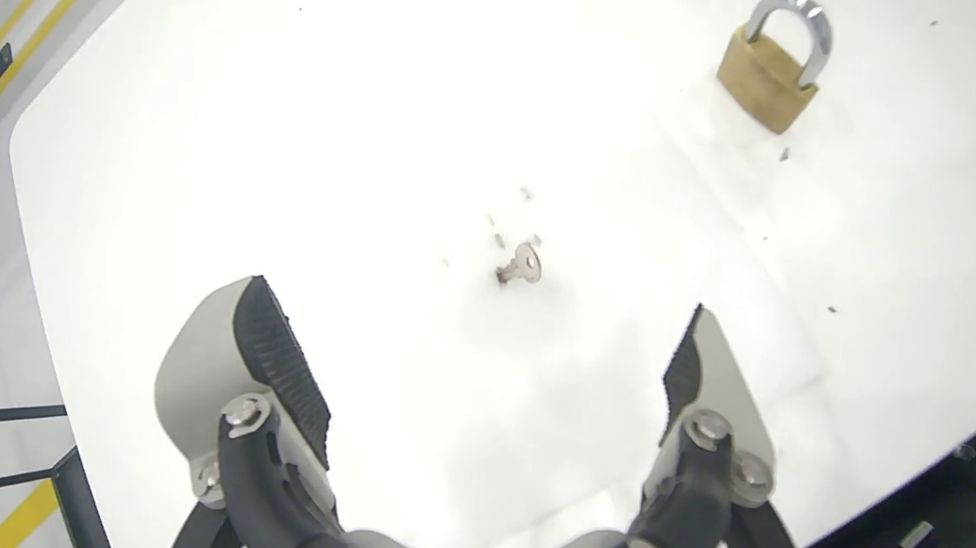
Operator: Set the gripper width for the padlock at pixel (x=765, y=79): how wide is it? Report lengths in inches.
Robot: I'd say 1.6 inches.
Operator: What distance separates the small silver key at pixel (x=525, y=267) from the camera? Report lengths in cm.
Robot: Its depth is about 21.0 centimetres.
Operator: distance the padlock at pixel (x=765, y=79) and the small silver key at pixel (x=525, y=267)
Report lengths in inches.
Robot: Looks like 5.4 inches.
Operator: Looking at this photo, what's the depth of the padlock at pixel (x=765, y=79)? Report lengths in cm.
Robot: Depth: 17.9 centimetres.
